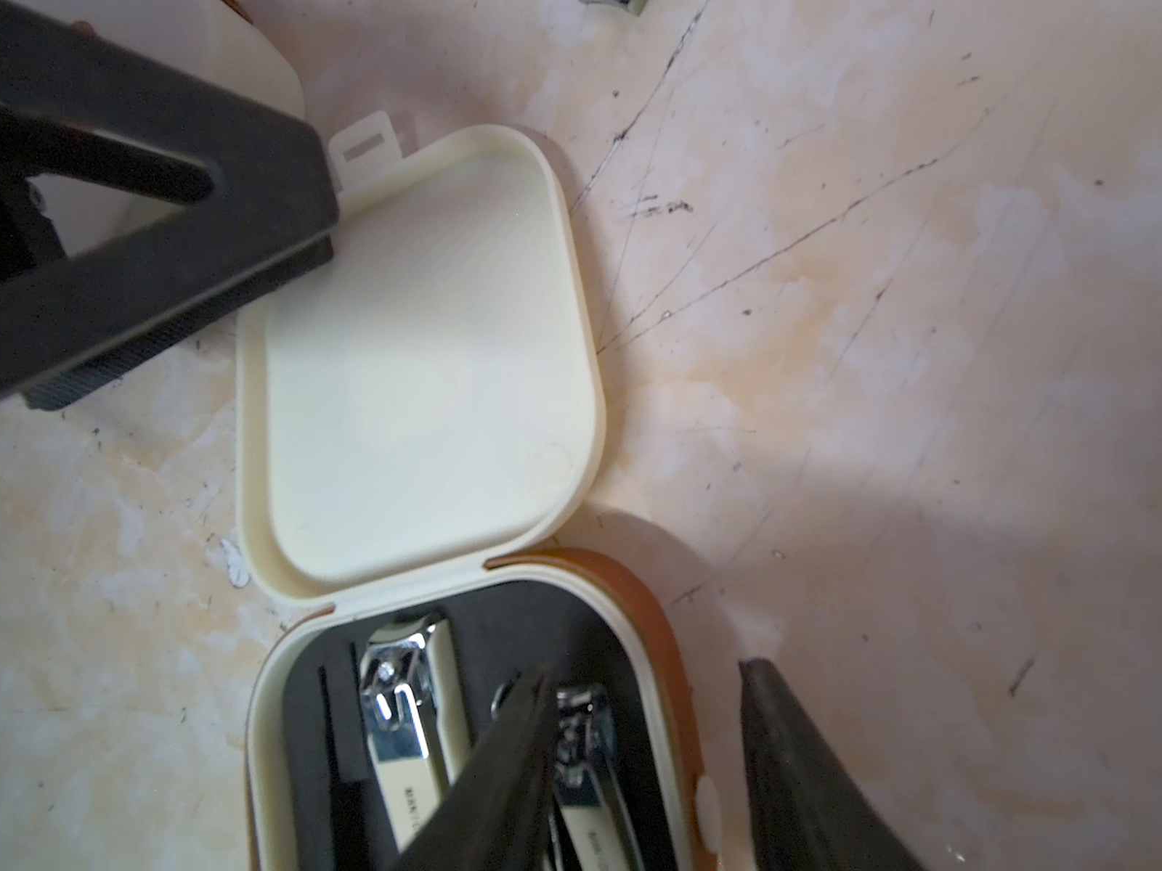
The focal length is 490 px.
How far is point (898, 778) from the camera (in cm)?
10.0
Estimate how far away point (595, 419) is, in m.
0.123
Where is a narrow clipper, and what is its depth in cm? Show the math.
Location: (410, 687)
Opposite edges: (366, 741), (464, 724)
Size in the image = √((464 - 366)² + (741 - 724)²) = 99 px
Real size ≈ 2.5 cm
Distance = focal length · real size / size in the image = 490 · 2.5 / 99 = 12.4 cm
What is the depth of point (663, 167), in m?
0.127
